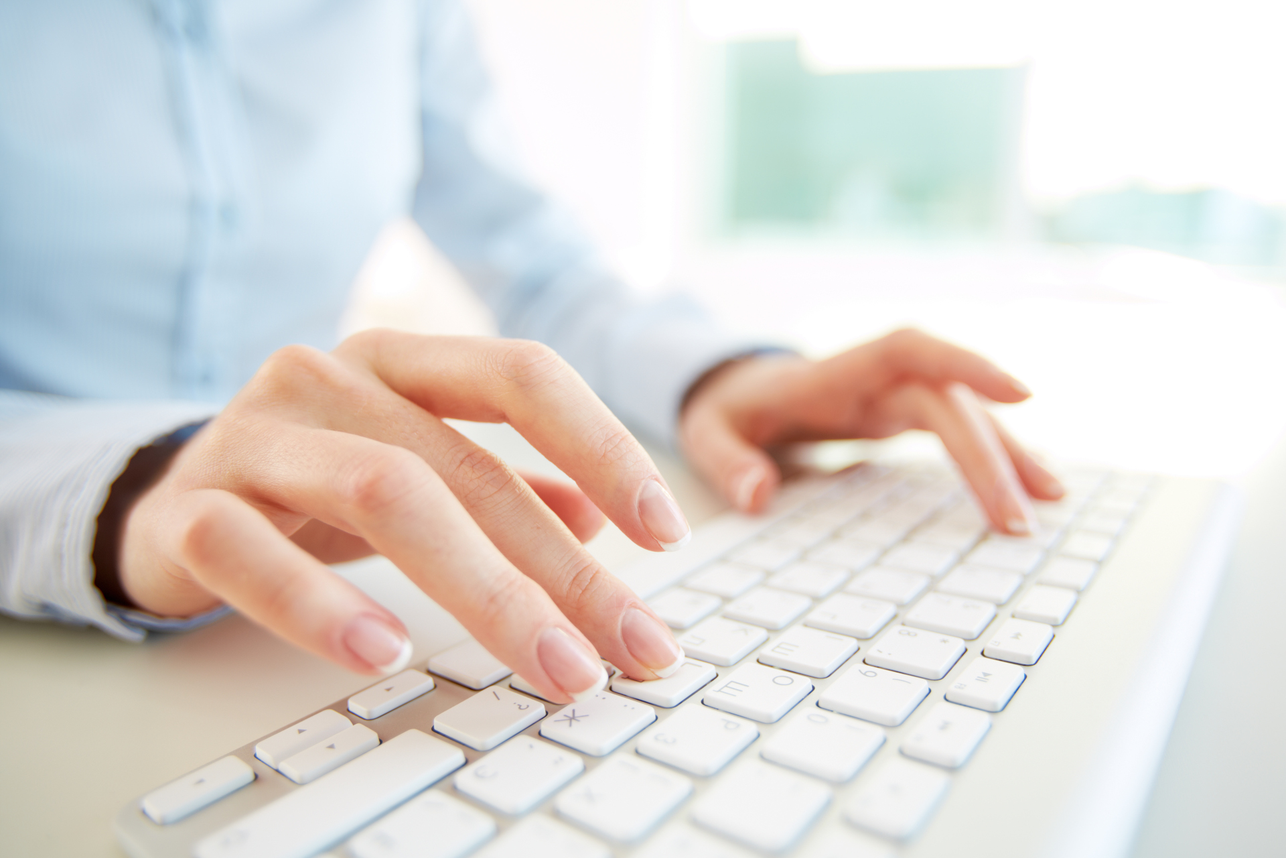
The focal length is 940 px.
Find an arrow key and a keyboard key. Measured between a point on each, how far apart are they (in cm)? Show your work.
Arrow key: pixel (329, 754), depth: about 13.4 cm
Keyboard key: pixel (623, 798), depth: about 12.2 cm
Gap in the image plane: about 4.2 cm
Depth gap = 13.4 - 12.2 = 1.2 cm
Straight-line distance = sqrt(gap in the image plane^2 + depth gap^2) = sqrt(4.2^2 + 1.2^2) = 4.4 cm
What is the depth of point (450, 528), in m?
0.149
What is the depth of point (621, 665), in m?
0.153
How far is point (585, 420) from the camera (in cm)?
17.1
